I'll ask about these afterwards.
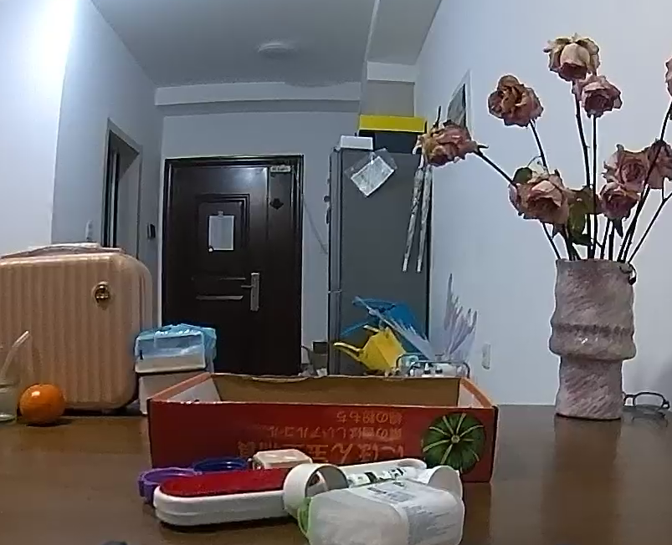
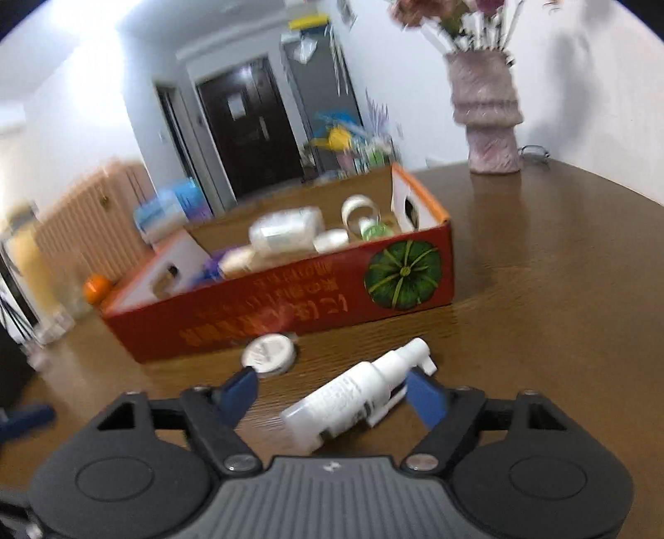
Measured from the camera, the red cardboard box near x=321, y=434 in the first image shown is 55 cm away.
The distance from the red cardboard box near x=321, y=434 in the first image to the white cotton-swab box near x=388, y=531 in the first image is 22 cm.
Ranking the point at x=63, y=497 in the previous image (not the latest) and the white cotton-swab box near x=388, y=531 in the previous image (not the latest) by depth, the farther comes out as the point at x=63, y=497 in the previous image (not the latest).
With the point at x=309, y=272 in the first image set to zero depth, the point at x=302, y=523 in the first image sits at -478 cm.
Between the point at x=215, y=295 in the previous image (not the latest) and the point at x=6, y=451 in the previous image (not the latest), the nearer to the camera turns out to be the point at x=6, y=451 in the previous image (not the latest).
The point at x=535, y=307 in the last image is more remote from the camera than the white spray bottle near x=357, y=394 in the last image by 4 cm.
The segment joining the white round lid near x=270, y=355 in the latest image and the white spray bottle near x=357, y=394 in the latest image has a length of 9 cm.
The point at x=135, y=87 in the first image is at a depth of 436 cm.
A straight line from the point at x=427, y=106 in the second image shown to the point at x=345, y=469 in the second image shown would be 146 cm long.
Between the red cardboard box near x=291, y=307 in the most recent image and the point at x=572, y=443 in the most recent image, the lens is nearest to the point at x=572, y=443 in the most recent image.
